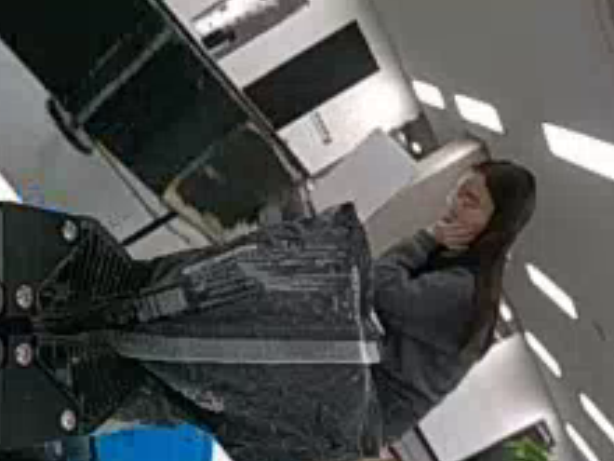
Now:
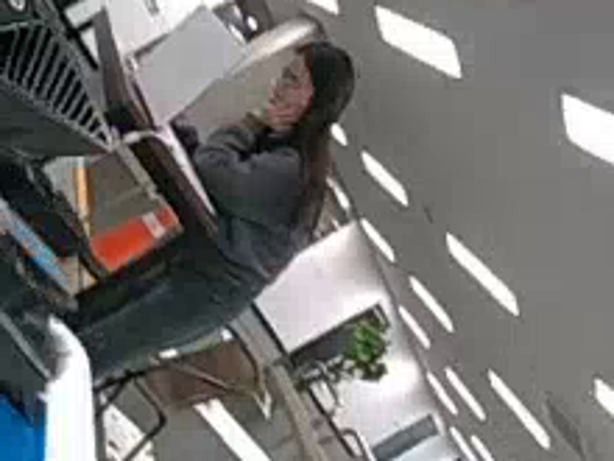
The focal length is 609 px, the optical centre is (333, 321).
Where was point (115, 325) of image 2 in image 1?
[276, 441]
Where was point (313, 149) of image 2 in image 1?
[489, 271]
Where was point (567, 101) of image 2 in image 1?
out of view
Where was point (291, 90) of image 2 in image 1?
[469, 209]
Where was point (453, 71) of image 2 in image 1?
out of view
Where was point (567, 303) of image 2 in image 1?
out of view
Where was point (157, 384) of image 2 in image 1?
out of view
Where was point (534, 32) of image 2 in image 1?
out of view
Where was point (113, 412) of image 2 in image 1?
out of view
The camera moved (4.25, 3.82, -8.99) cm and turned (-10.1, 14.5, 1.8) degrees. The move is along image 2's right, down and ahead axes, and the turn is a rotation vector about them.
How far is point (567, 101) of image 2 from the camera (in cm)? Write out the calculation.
Same point in image 1: out of view, so can't triangulate
Estimated depth ≈ 305.6 cm
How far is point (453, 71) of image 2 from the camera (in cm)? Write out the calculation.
Same point in image 1: out of view, so can't triangulate
Estimated depth ≈ 410.0 cm
